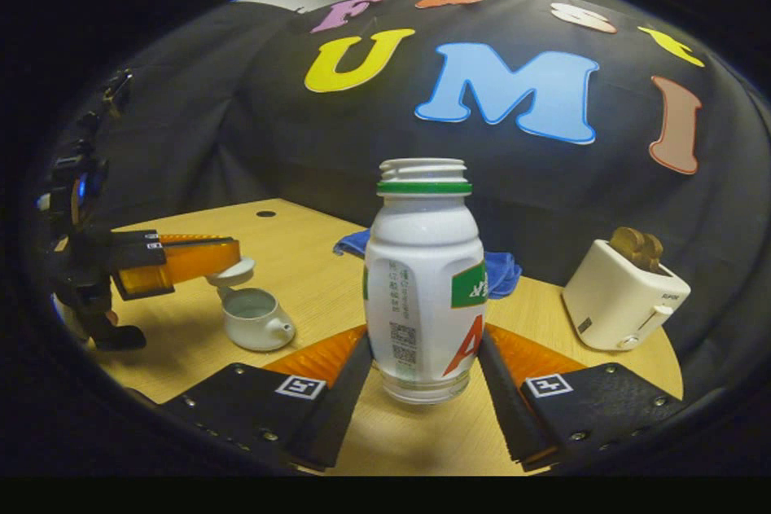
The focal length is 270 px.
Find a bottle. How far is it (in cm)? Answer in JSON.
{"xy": [423, 252], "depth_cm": 9.7}
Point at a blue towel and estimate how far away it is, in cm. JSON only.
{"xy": [503, 269], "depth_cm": 43.2}
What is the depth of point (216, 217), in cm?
55.9
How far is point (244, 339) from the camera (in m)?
0.193
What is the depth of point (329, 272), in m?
0.393
